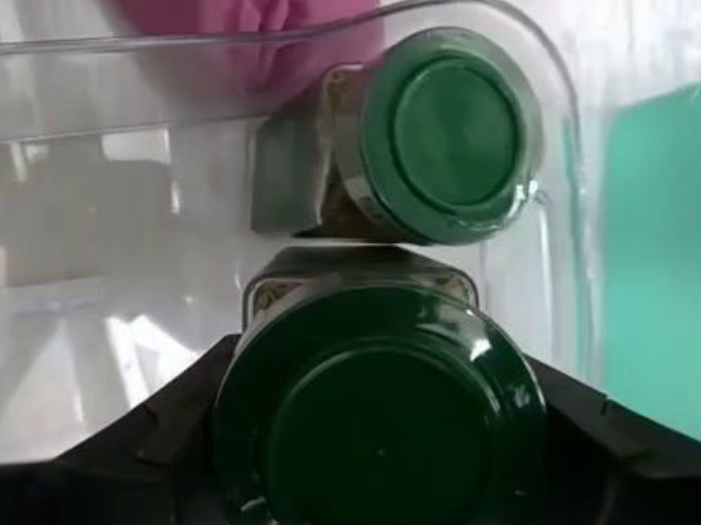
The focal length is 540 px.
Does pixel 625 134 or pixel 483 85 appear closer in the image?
pixel 483 85

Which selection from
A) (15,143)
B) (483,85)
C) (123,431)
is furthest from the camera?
(15,143)

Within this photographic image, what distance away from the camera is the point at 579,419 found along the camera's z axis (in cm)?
7.0

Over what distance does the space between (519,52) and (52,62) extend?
0.196 metres

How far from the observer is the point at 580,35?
263mm

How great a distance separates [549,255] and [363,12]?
14.9cm

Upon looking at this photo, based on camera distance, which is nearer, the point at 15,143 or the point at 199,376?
the point at 199,376

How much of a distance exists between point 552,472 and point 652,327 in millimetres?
269

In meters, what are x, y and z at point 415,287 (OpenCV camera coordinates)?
(0.009, 0.003, 0.075)

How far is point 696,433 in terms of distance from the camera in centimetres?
32.7

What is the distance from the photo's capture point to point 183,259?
0.205 meters

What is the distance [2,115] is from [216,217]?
8.1 centimetres

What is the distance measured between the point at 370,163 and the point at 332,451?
5.5 cm

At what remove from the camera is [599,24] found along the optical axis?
26.7cm

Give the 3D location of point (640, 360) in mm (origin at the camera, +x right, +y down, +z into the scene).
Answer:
(157, 53, 304)

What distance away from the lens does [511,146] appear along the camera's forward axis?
11.1 centimetres

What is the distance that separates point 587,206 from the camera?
0.278 m

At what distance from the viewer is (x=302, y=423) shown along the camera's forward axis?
0.070m

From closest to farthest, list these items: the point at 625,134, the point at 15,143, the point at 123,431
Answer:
the point at 123,431 < the point at 15,143 < the point at 625,134

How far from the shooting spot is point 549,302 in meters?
0.277

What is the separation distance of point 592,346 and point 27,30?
292mm

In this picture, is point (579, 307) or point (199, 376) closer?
point (199, 376)

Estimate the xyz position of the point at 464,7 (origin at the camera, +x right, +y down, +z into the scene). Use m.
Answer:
(0.049, -0.111, 0.238)
